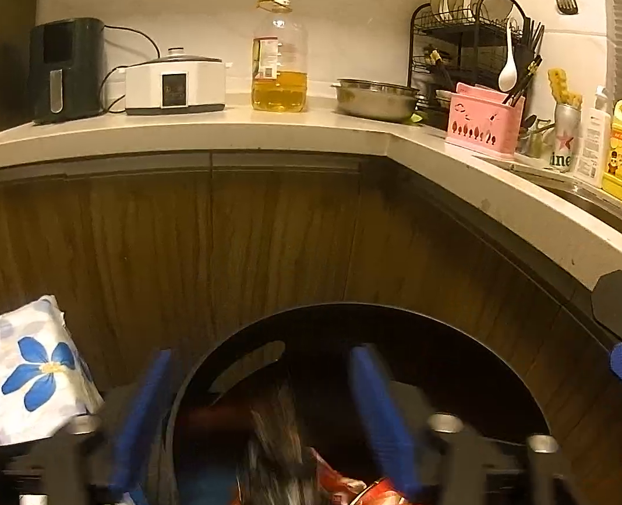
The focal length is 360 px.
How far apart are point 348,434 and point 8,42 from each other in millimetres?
1250

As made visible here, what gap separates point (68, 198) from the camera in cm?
58.5

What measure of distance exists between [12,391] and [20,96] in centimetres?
103.4

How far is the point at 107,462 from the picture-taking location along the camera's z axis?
0.06 meters

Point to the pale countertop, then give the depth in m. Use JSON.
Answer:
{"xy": [171, 133], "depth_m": 0.580}

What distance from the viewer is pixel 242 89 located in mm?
1069

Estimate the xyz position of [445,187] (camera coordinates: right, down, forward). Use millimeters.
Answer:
(196, -94, 490)

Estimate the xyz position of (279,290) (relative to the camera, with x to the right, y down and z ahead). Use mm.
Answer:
(-70, 85, 793)

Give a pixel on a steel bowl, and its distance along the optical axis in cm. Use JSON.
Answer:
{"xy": [376, 98], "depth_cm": 96.0}

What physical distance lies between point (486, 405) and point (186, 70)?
86.0 centimetres

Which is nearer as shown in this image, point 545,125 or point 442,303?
point 442,303

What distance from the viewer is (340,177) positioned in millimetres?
708

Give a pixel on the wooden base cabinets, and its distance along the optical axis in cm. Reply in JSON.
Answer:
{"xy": [159, 235], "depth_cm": 66.9}

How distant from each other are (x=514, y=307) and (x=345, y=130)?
0.43m

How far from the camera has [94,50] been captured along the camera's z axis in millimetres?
762

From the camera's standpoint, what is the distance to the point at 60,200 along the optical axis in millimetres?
582

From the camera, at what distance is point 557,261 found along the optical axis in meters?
0.30

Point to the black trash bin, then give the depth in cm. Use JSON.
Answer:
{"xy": [467, 351], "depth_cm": 24.5}

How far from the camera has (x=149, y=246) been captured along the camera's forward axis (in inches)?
26.47

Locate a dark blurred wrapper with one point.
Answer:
(281, 492)

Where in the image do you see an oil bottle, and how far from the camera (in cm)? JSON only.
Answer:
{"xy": [279, 57], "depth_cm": 87.0}

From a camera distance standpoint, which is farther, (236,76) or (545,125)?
(236,76)
